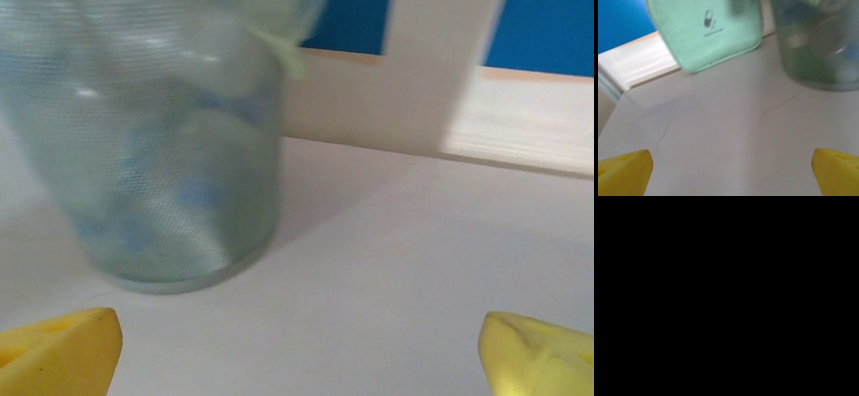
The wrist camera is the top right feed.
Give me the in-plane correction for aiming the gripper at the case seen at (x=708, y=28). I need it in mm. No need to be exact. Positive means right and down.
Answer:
-56, -54
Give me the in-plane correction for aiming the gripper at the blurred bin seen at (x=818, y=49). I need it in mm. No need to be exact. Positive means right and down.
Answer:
+137, -33
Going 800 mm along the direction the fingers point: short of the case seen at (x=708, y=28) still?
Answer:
nope
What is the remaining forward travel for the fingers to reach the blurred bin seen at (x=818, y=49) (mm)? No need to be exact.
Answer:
189
